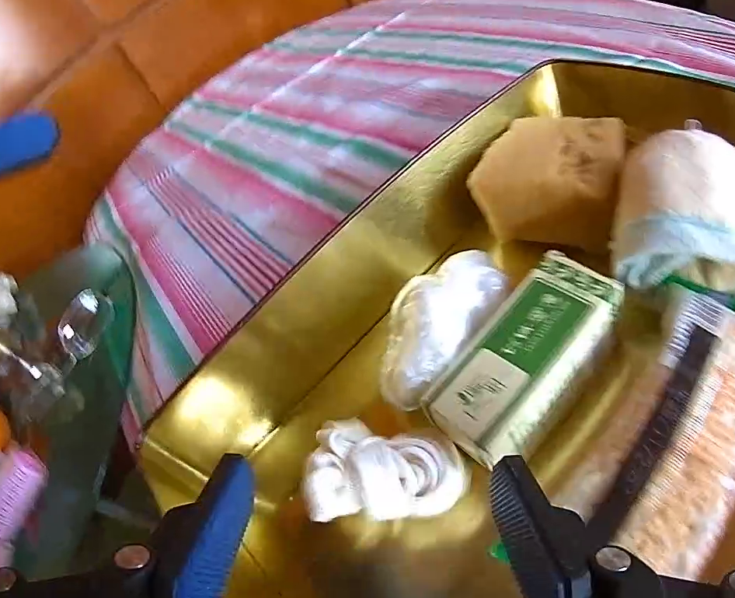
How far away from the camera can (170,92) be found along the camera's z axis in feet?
2.134

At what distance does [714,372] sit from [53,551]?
0.334 m

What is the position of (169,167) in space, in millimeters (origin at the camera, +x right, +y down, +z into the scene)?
(-208, -141, 461)

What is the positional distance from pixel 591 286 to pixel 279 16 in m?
0.765

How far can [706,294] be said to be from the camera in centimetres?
12.3

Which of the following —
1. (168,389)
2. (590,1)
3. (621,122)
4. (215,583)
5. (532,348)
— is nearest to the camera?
(215,583)

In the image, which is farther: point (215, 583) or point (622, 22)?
point (622, 22)

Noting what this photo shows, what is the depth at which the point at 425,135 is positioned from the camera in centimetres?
30.1

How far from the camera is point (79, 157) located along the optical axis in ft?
1.972

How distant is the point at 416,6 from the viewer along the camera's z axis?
51.0 centimetres

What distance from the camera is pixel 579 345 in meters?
0.132

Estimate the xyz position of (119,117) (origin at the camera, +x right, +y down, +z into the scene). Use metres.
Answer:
(-0.374, -0.281, 0.616)

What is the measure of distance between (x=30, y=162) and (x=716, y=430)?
212mm

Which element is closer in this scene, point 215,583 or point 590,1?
point 215,583

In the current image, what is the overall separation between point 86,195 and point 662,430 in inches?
29.94

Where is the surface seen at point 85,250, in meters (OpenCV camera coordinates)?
(-0.300, -0.057, 0.443)

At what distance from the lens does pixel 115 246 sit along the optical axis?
403 mm

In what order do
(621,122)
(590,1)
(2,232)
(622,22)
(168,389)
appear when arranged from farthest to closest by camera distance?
(2,232)
(590,1)
(622,22)
(168,389)
(621,122)

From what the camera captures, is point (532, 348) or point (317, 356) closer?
point (532, 348)

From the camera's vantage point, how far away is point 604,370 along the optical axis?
0.488ft

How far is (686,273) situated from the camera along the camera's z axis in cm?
12.8

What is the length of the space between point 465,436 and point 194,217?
29.7 centimetres

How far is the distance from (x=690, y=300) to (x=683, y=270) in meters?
0.012
